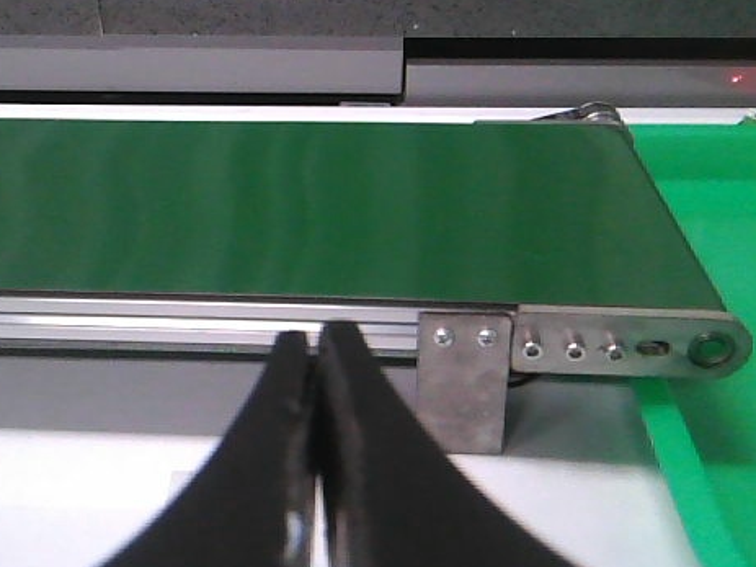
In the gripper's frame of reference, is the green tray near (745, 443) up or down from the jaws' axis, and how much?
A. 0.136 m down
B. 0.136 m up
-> A
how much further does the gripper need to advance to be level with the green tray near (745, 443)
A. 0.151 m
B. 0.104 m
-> A
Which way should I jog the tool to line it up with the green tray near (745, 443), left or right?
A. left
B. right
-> B
